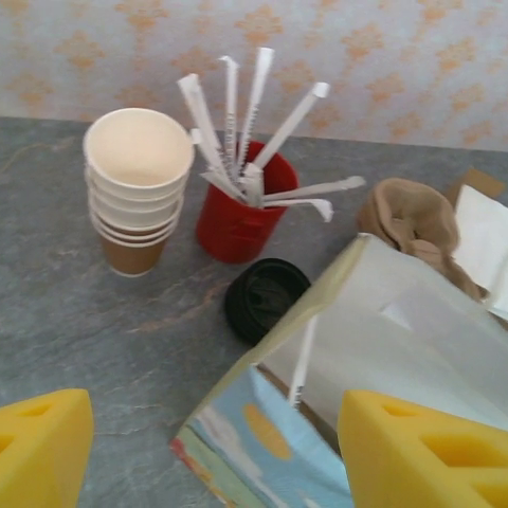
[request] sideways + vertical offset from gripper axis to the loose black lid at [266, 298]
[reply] 0.055 m right, 0.167 m down.
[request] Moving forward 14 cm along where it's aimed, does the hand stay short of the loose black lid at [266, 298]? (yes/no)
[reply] Yes.
